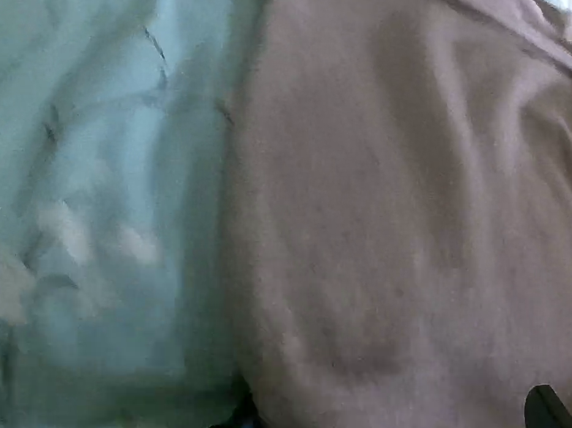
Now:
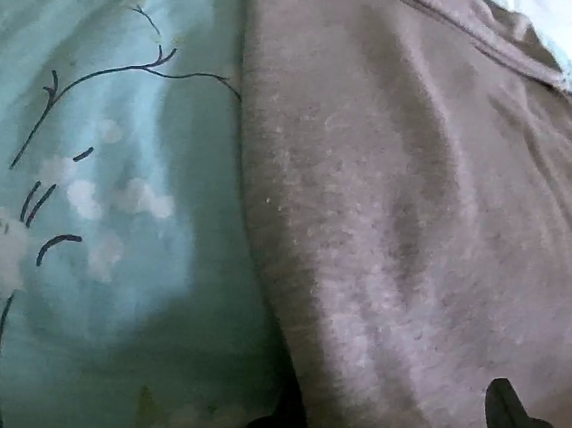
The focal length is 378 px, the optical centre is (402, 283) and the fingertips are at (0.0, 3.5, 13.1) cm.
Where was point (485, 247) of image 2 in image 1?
[497, 276]
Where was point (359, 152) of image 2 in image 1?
[356, 180]
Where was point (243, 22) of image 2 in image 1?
[252, 39]
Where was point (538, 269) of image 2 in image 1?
[560, 301]
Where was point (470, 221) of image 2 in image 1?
[480, 246]
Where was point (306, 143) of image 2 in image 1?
[297, 174]
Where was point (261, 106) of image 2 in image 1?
[252, 135]
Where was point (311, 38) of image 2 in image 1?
[323, 51]
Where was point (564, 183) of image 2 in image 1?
out of view
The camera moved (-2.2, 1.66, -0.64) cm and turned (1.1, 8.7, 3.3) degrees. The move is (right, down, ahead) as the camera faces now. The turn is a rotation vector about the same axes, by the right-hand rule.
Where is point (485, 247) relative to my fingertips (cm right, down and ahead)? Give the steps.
Match in image 1: (497, 276)
Lens distortion: small
Without the rotation = (497, 276) rotated by (-1.1, -8.7, -3.3) degrees = (437, 280)
Parallax in x = 437 - 485 = -48 px
Pixels from centre = 437 - 402 = 35 px
Depth = (focal length × move right - pixels from centre × move ahead) / parallax = (378 × (-2.2) - 35 × (-0.64)) / (-48) = (-831.6 - (-22.4)) / (-48) = -809.2 / (-48) = 16.9 cm
Right of the camera = (x - centre x) × depth / focal length = (485 - 402) × 16.9 / 378 = 3.7 cm
Down from the camera = (y - centre y) × depth / focal length = (247 - 283) × 16.9 / 378 = -1.6 cm
From the fingertips = (right, down, depth) - fingertips = (3.7, -1.6, 16.9) - (0.0, 3.5, 13.1) = (3.7, -5.1, 3.8) cm
Would the fingertips close on that exact spot? no
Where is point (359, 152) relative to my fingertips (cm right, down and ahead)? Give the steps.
Match in image 1: (356, 180)
Lens distortion: small
Without the rotation = (356, 180) rotated by (-1.1, -8.7, -3.3) degrees = (291, 189)
Parallax in x = 291 - 359 = -68 px
Pixels from centre = 291 - 402 = -111 px
Depth = (focal length × move right - pixels from centre × move ahead) / parallax = (378 × (-2.2) - (-111) × (-0.64)) / (-68) = (-831.6 - 71.04) / (-68) = -902.64 / (-68) = 13.3 cm
Right of the camera ≈ -1.6 cm
Down from the camera ≈ -4.8 cm
From the fingertips = (right, down, depth) - fingertips = (-1.6, -4.8, 13.3) - (0.0, 3.5, 13.1) = (-1.6, -8.3, 0.2) cm
Would the fingertips close on that exact spot? no
